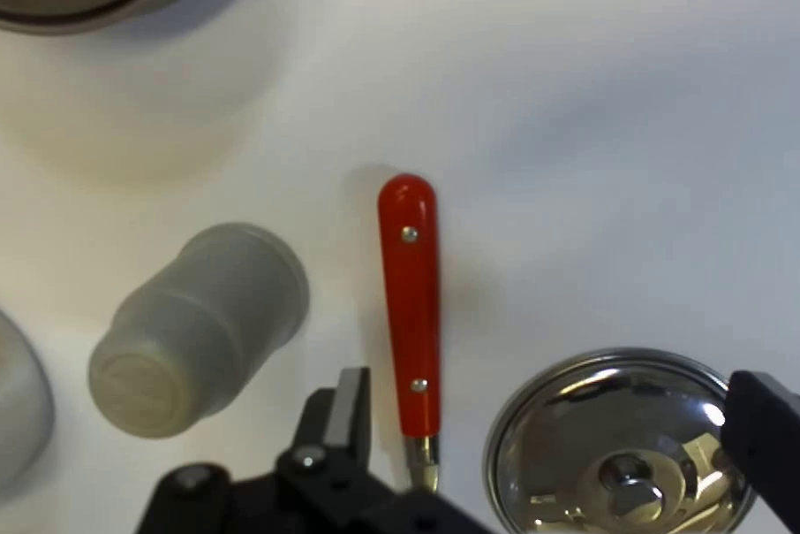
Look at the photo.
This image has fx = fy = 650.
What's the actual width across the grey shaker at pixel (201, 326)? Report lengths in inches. 1.5 in.
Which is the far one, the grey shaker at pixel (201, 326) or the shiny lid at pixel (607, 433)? The shiny lid.
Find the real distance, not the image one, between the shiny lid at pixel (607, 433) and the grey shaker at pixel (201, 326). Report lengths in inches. 5.3 in.
